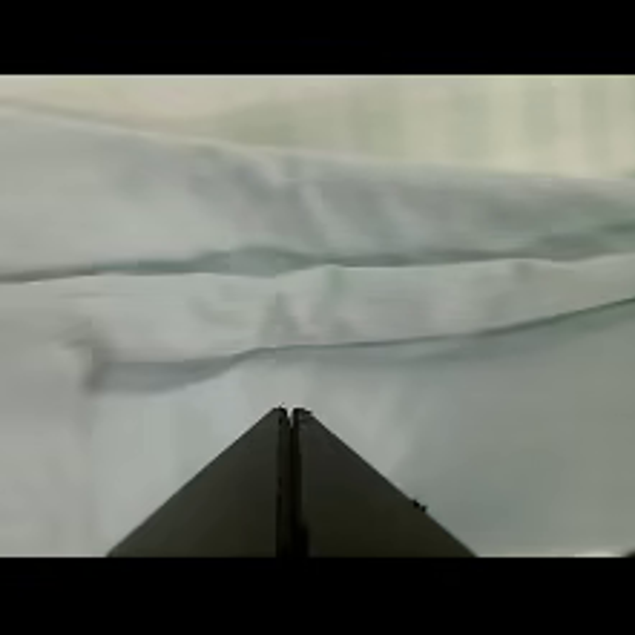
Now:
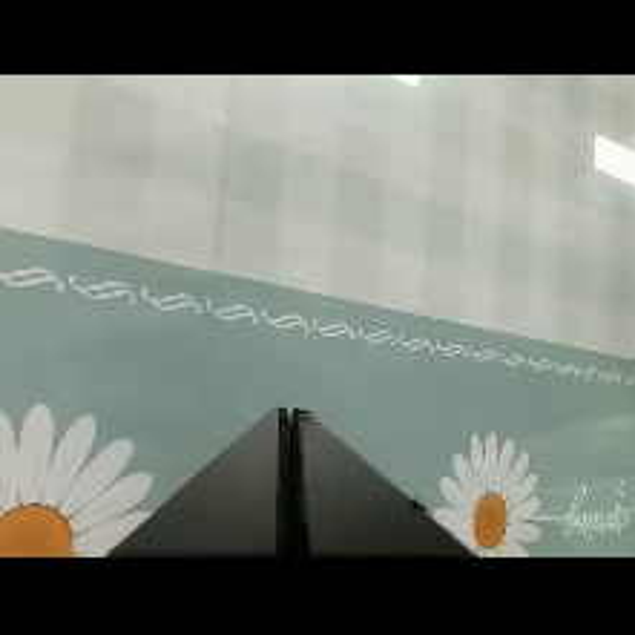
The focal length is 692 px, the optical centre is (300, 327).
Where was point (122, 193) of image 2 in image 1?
out of view
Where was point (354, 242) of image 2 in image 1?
out of view
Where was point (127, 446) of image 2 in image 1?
out of view
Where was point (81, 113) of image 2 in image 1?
out of view
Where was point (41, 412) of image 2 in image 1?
out of view
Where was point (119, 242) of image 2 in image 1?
out of view
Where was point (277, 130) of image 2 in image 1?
out of view
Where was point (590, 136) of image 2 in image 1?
out of view
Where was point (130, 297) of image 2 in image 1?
out of view
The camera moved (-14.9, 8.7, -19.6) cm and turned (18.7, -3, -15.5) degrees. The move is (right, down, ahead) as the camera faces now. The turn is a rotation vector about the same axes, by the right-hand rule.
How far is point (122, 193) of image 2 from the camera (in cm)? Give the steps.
Match in image 1: out of view, so can't triangulate
Depth by eye: about 32.0 cm
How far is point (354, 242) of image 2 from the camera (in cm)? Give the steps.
Match in image 1: out of view, so can't triangulate
Depth by eye: about 41.0 cm
